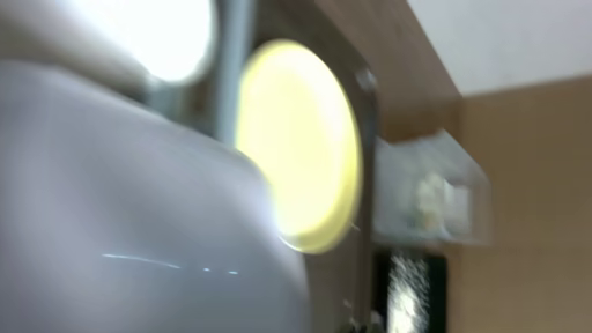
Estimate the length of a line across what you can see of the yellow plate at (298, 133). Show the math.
Real size ≈ 19.6 cm
Edges: (256, 51), (346, 231)
Size in pixels = √((346 − 256)² + (231 − 51)²) = 201 px
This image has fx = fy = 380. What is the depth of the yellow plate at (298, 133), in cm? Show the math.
Distance = focal length × real size ÷ size in pixels = 380 × 19.6 ÷ 201 = 37.1 cm
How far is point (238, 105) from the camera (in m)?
0.292
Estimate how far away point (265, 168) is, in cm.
31.8
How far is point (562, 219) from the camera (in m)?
0.898
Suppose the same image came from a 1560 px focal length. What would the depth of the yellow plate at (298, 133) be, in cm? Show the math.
Distance = focal length × real size ÷ size in pixels = 1560 × 19.6 ÷ 201 = 152.1 cm
